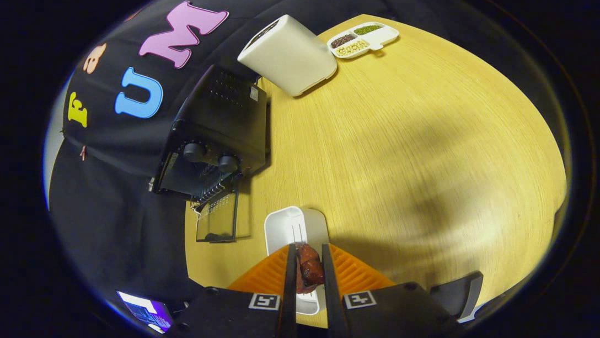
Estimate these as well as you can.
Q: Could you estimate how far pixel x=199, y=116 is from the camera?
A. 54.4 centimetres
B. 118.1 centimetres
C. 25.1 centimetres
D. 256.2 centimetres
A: C.
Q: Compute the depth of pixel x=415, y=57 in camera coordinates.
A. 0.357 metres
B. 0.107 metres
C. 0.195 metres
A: C.
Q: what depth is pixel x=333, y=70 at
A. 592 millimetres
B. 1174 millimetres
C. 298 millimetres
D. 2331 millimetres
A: C.
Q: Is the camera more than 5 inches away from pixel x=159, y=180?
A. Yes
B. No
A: A.
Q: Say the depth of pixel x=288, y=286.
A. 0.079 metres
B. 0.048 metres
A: A.
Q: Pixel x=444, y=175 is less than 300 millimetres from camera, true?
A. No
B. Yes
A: B.
